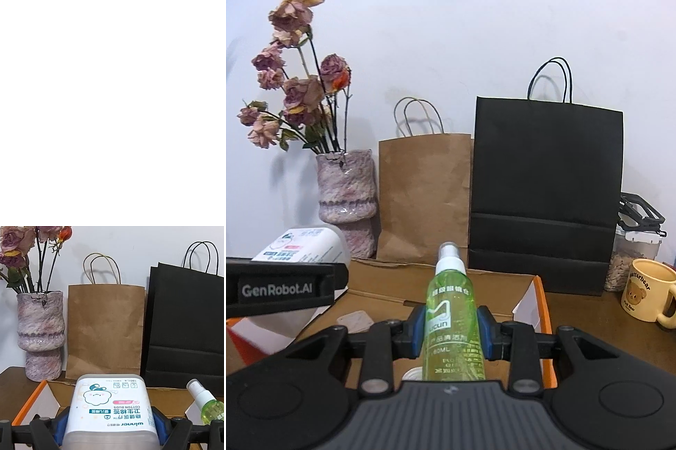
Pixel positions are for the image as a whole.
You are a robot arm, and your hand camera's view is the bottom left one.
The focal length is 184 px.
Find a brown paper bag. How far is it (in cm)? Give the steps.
Position in the image: (104, 331)
Opposite edges: (68, 315), (143, 318)
Apparent span = sqrt((143 - 68)**2 + (318 - 315)**2) = 75 px
Physical span ~ 20.6 cm
Distance = focal length * physical span / apparent span = 184 * 20.6 / 75 = 50.5 cm
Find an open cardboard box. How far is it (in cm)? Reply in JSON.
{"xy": [166, 394], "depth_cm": 36.2}
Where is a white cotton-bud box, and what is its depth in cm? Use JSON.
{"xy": [109, 409], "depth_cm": 12.3}
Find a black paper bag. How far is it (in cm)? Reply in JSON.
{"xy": [194, 329], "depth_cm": 41.4}
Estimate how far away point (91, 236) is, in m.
0.434
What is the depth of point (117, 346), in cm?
47.8
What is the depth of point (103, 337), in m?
0.476
